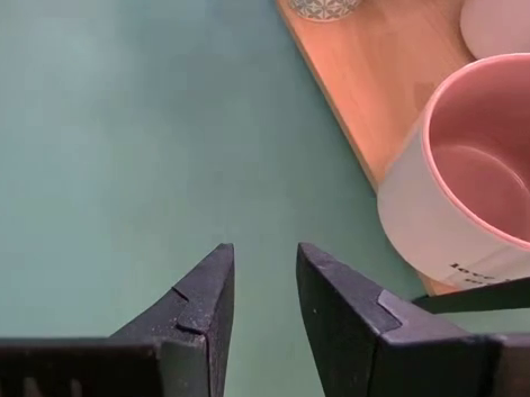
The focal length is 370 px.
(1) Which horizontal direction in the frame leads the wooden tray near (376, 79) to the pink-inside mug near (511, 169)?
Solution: right
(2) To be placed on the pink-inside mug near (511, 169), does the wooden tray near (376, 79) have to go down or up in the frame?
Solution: down
